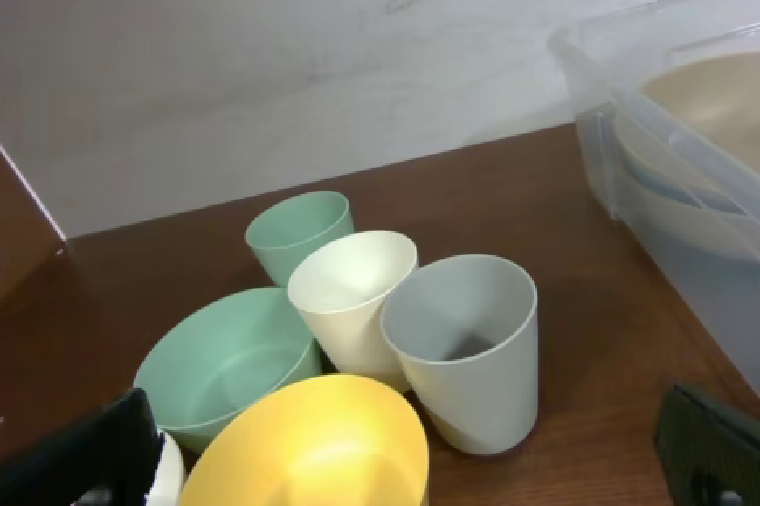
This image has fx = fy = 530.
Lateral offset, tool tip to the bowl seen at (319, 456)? Best guess: 5.1 centimeters left.
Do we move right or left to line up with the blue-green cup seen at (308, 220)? Left!
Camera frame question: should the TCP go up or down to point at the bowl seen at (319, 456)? The gripper should go down.
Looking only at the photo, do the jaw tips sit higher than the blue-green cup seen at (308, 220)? No.
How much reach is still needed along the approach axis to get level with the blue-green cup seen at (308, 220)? Approximately 30.0 centimeters.
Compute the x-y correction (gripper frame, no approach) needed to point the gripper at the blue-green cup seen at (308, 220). It's 8.2 centimeters left and 10.2 centimeters down in the gripper's frame.
